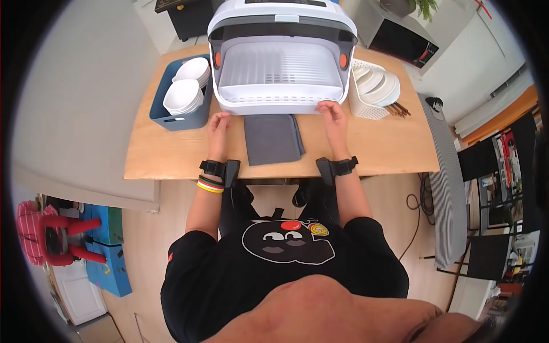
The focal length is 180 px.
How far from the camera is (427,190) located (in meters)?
1.35

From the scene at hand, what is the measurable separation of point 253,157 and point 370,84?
415 mm

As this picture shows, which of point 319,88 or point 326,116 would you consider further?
point 319,88

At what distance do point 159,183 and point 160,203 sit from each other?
0.18 metres

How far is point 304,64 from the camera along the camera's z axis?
20.03 inches

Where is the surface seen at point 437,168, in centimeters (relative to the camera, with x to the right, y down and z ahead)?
(62.5, -1.1, 49.0)

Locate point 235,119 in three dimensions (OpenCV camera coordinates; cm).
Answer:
(-12.6, -14.5, 46.7)

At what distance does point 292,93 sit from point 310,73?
0.12 meters

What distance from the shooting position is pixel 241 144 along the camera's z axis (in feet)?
1.52

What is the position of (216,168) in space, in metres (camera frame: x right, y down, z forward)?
(-0.153, -0.007, 0.399)

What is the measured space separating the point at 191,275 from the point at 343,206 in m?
0.35

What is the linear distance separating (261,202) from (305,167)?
0.81m

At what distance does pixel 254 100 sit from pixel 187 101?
7.40 inches

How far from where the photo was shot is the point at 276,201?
1.23 metres

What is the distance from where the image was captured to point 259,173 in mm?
453

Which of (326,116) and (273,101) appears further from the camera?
(273,101)

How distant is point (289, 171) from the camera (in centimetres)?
46.2

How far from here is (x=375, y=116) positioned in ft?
1.62

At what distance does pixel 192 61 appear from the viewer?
0.44 m

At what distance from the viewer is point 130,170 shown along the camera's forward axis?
17.93 inches
